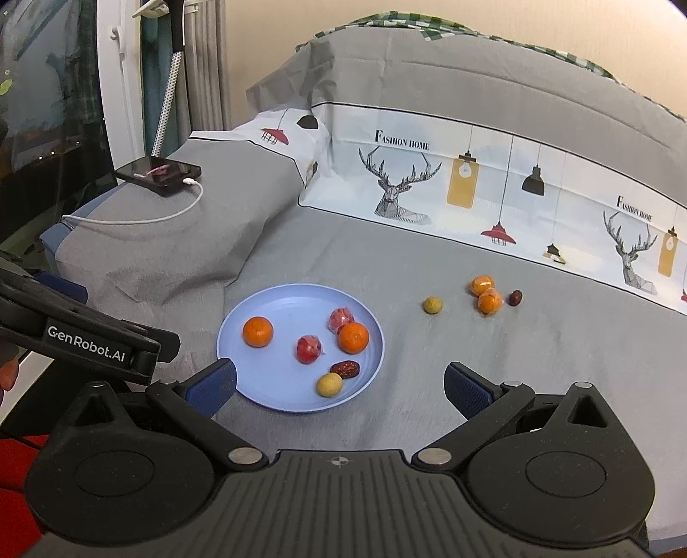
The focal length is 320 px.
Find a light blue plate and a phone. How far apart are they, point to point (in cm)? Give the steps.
Light blue plate: at (275, 395), depth ≈ 33.2 cm
Phone: at (158, 173), depth ≈ 39.7 cm
Difference across the image ≈ 34.9 cm
Depth difference = 39.7 - 33.2 = 6.5 cm
Total distance = √(difference across the image² + depth difference²) = √(34.9² + 6.5²) = 35.5 cm
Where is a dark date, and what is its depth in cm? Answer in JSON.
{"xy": [515, 297], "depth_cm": 46.1}
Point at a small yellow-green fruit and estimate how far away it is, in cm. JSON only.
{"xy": [432, 305], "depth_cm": 44.5}
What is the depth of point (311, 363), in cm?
36.8
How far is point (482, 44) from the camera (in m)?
0.519
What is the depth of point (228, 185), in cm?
45.3
